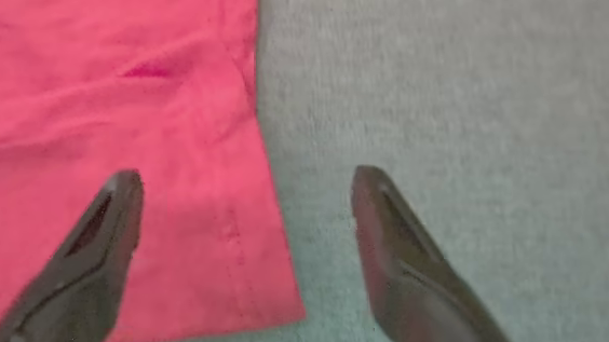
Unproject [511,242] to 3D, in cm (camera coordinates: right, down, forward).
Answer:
(5.6, 1.9, 16.0)

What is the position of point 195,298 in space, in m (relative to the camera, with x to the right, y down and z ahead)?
(-0.030, 0.034, 0.150)

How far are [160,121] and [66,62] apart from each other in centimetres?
4.2

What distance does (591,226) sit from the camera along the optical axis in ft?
0.526

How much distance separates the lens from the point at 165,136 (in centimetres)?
15.0

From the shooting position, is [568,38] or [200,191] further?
[568,38]

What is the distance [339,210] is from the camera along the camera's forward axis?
0.535 feet

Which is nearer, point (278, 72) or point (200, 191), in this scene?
point (200, 191)

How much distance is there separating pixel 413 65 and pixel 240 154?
6.6 cm

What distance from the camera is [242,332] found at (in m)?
0.155

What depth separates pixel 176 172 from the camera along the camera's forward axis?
0.484 feet

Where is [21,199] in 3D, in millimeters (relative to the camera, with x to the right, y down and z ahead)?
(-83, 9, 151)

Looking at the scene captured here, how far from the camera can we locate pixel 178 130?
15.1 centimetres

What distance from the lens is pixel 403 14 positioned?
18.2cm

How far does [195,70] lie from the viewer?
6.29 inches

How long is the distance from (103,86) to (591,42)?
15.2cm

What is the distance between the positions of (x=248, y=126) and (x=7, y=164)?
0.241 feet

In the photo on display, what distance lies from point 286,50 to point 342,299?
0.263ft

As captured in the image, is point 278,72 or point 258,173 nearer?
point 258,173

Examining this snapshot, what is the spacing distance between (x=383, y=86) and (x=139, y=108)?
3.03 inches

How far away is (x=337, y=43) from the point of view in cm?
17.9
